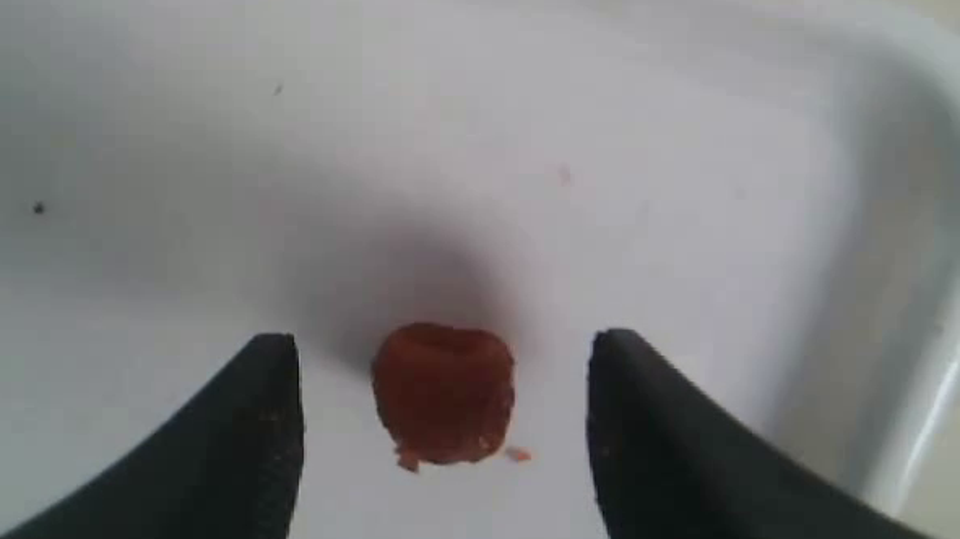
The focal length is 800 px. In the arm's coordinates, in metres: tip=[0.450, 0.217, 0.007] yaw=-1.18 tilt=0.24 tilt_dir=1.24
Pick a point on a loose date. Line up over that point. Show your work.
Loose date: pixel (442, 390)
Going straight down, the gripper lands at: (453, 374)
Error right in the picture ≈ -0.002 m
Error up in the picture ≈ -0.002 m
Picture right, in the arm's axes = (cos(yaw), sin(yaw)) = (cos(-1.18), sin(-1.18)) = (0.381, -0.925)
Picture up, in the arm's axes = (-sin(yaw), cos(yaw)) = (0.925, 0.381)
Move = error right × picture right + error up × picture up = -0.002 × (0.381, -0.925) + (-0.002) × (0.925, 0.381) = (-0.003, 0.001) m
Target = tip + move = (0.450, 0.217) + (-0.003, 0.001) = (0.447, 0.218) m
Distance to move = √((-0.003)² + 0.001²) = 0.003 m
Lined up to begin with (within 0.02 m)? 0.003 < 0.02, so yes
